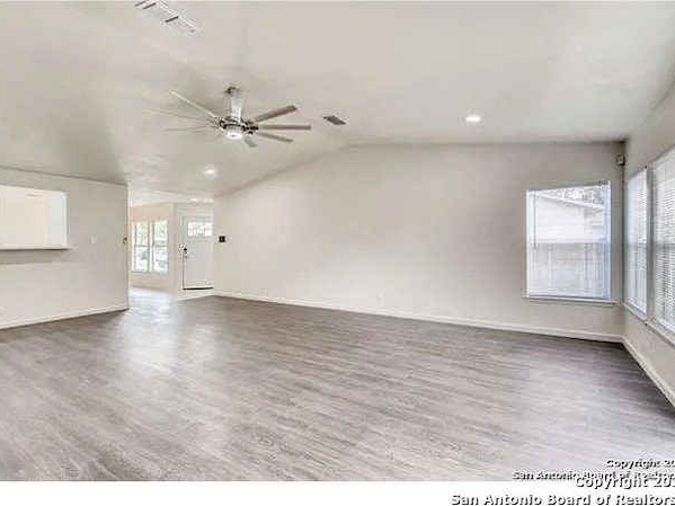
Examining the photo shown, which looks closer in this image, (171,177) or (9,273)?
(9,273)

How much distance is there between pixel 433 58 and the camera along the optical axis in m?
2.80

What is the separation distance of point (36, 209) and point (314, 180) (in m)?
4.49

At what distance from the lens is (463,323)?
5.80m

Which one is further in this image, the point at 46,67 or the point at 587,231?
the point at 587,231

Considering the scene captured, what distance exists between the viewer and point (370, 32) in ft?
8.28

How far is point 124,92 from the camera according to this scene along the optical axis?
12.2 ft

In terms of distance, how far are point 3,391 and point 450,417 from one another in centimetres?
367

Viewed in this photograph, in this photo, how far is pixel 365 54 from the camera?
284cm

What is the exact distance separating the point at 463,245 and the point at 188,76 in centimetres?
426

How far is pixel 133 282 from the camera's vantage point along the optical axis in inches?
434

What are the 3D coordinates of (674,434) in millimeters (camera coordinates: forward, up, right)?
(2523, -1182, 2193)

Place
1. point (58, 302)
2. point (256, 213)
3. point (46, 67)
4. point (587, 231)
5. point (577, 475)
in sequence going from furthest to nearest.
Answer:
point (256, 213) → point (58, 302) → point (587, 231) → point (46, 67) → point (577, 475)

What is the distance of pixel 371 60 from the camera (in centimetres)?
292

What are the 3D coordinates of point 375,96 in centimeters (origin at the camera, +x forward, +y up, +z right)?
(372, 152, 37)

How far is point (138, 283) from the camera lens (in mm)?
10961

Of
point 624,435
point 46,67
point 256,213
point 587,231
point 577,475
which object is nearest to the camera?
point 577,475

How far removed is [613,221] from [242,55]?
4.66 meters

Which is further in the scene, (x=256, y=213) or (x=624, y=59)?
(x=256, y=213)

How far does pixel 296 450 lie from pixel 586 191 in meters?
4.82

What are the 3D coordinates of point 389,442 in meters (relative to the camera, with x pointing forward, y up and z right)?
(2.39, -1.18, 0.32)

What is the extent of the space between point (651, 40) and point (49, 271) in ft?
25.2

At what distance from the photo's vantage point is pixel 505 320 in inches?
218
